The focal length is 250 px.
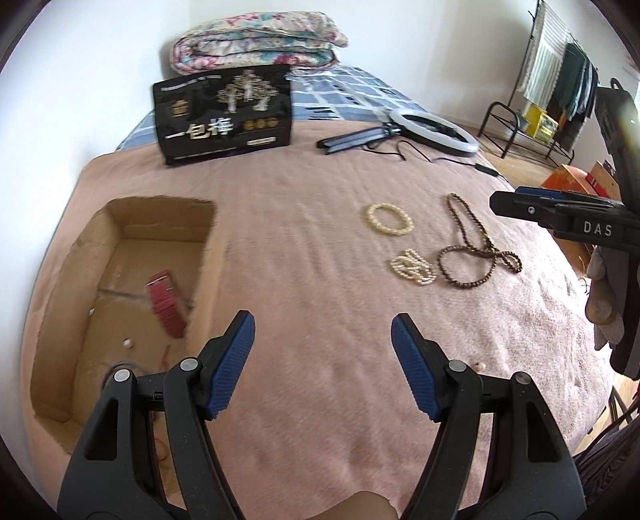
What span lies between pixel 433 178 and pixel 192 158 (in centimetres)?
42.5

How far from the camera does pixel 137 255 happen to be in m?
0.23

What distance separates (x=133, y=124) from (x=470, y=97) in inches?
88.55

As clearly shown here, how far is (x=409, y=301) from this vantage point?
0.792 feet

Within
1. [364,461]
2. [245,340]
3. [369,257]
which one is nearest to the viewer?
[245,340]

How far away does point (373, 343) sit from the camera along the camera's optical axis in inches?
8.31

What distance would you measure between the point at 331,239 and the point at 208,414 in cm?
23.8

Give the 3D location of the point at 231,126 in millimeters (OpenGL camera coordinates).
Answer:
(-147, 206, -348)

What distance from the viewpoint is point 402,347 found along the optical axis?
9.9cm

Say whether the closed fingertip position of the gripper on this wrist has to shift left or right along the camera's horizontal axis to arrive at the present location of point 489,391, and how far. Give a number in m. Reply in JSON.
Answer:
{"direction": "right", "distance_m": 0.059}

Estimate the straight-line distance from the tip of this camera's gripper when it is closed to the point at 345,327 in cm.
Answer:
9.7

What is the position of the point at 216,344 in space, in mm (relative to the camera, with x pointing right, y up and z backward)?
(-41, -36, -86)

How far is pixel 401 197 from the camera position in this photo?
0.35 metres

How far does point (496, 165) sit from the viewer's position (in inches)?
49.62

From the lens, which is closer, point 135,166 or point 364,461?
point 364,461

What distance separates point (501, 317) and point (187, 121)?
0.53 meters

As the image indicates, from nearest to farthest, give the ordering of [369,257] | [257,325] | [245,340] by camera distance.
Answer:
[245,340]
[257,325]
[369,257]

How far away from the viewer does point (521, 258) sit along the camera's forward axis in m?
0.30

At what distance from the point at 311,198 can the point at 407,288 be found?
6.70 inches

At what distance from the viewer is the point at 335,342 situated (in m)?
0.21

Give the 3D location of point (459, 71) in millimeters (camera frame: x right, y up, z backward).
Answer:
(1066, 1395, -1290)

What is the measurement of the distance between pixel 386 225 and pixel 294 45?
94.8cm

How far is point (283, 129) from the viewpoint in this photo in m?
0.39

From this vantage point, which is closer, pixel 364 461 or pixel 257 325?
pixel 364 461

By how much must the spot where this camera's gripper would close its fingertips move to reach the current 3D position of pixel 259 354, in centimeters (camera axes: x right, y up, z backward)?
(-5.3, -5.3, -6.6)

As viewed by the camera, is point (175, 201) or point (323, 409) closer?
point (323, 409)

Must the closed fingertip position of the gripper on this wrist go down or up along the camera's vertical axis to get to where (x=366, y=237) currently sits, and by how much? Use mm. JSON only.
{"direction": "up", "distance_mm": 52}
